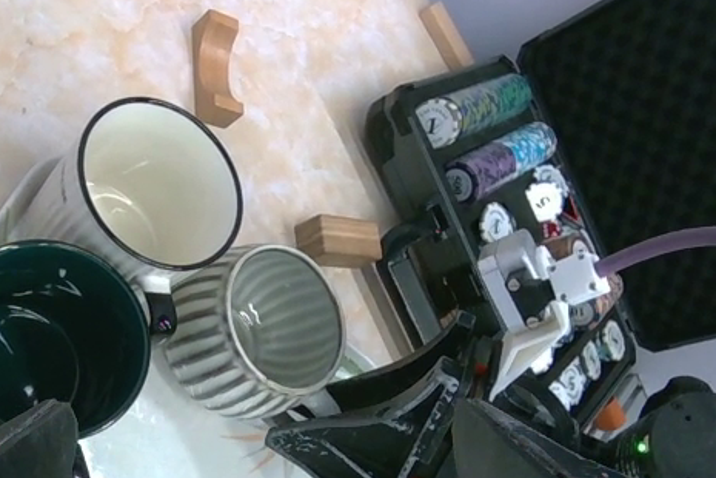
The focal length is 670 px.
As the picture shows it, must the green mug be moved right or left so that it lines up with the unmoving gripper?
right
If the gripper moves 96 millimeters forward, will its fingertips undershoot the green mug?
yes
